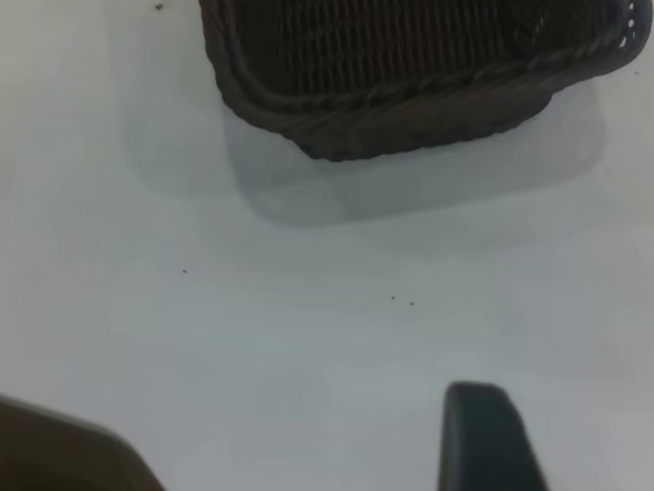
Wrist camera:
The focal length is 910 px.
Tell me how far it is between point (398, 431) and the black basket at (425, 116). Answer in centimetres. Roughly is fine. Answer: The distance separating point (398, 431) and the black basket at (425, 116) is roughly 15 cm.
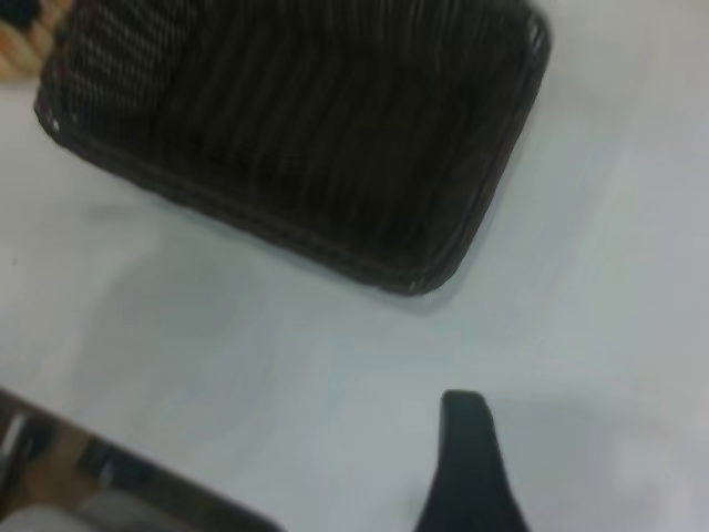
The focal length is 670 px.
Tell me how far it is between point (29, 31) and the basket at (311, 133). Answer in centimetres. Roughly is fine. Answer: The distance separating point (29, 31) and the basket at (311, 133) is roughly 25 cm.
